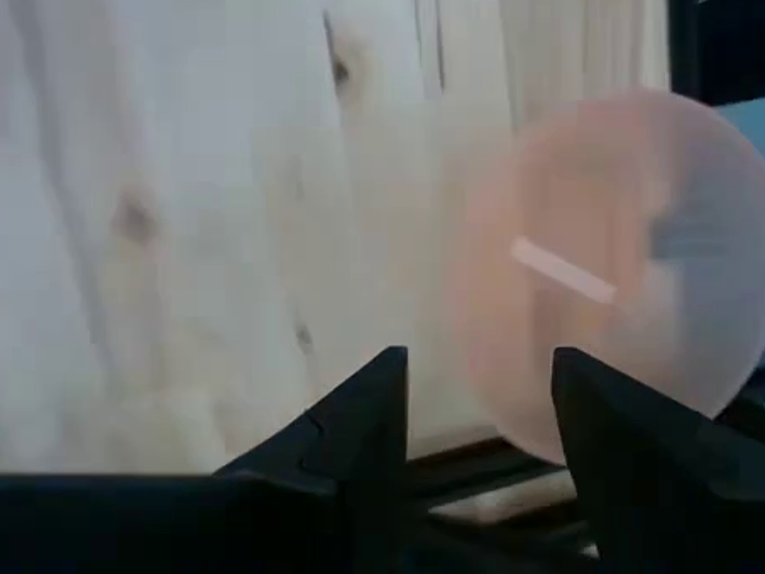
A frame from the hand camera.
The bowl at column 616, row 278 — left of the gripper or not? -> nope
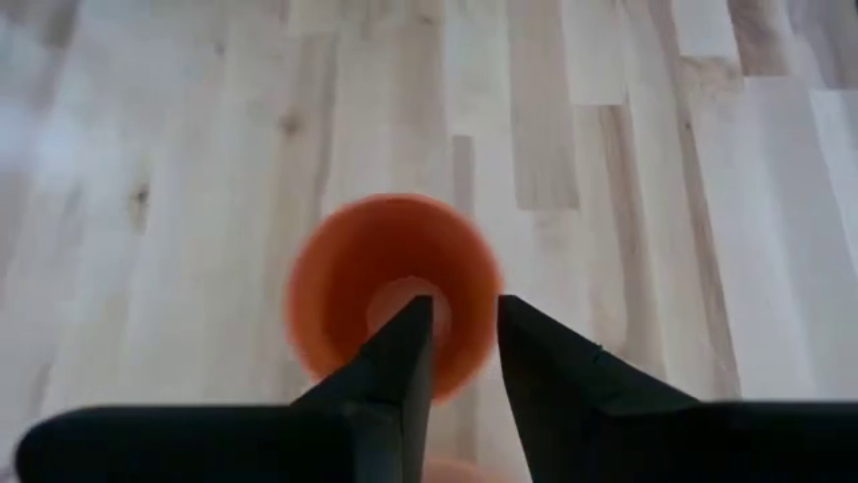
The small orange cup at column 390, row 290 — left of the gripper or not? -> yep
